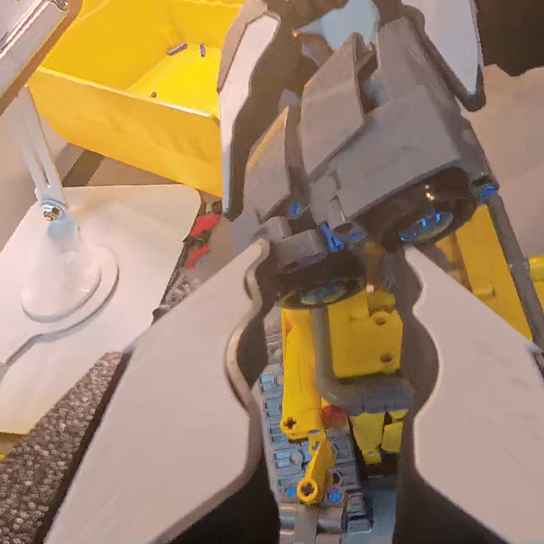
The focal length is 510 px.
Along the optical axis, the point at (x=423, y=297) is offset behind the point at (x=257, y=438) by 1 in.
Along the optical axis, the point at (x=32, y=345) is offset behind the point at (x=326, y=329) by 8 in.
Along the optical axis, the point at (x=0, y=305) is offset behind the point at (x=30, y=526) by 14 in.
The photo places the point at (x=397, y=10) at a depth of 8 in.
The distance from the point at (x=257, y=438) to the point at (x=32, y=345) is 14 in.
